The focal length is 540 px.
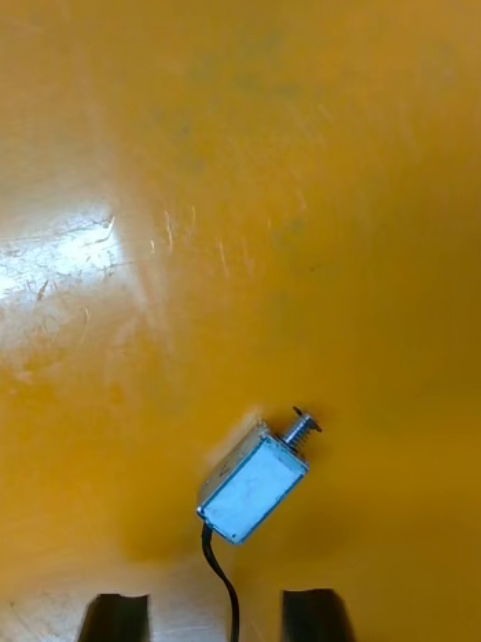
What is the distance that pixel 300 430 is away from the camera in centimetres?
10.6

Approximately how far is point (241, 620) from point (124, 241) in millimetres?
84

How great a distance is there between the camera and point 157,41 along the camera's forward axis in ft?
0.324

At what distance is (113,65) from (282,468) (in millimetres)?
80

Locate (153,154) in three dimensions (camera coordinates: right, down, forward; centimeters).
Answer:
(-1.6, -3.1, 10.1)

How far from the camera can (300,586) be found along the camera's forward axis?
0.113 m

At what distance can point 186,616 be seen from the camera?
114mm

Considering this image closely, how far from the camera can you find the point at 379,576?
113 millimetres

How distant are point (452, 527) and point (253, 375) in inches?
2.08

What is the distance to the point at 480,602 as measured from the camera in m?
0.113

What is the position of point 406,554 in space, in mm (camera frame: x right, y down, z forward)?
(35, 49, 112)

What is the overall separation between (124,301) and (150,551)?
0.053 meters

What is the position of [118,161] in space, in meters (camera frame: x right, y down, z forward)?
(-0.023, -0.029, 0.101)

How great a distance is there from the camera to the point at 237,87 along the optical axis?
10.0 cm

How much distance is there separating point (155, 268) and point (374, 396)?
0.163 ft

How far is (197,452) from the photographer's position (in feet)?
0.357

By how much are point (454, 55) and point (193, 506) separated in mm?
99

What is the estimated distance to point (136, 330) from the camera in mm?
105
